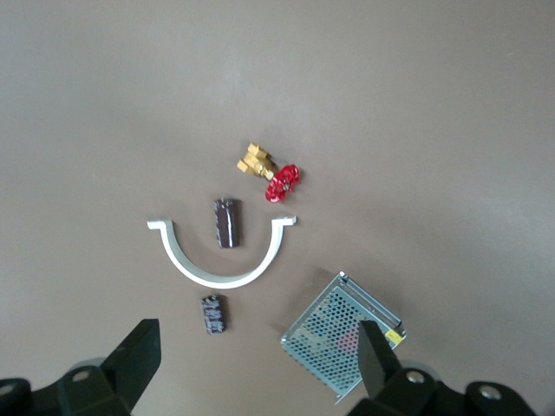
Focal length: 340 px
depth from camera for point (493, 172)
Looks like 37.5 centimetres.
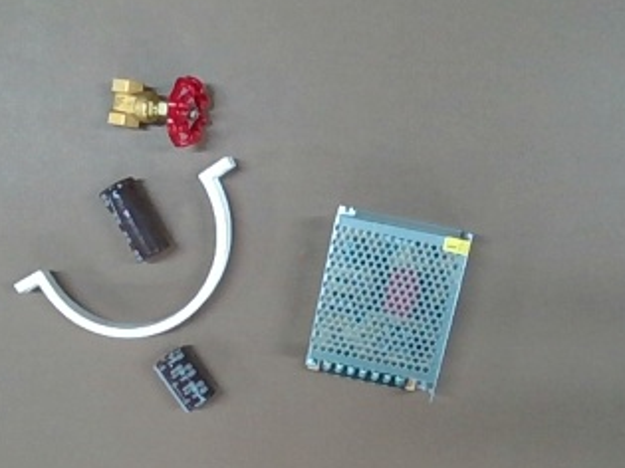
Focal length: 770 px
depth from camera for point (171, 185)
Looks like 60.7 centimetres.
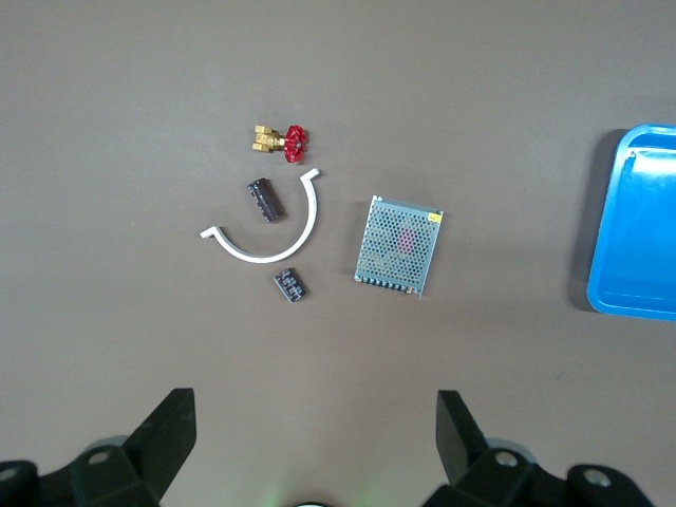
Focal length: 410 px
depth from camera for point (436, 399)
Looks like 65.2 centimetres.
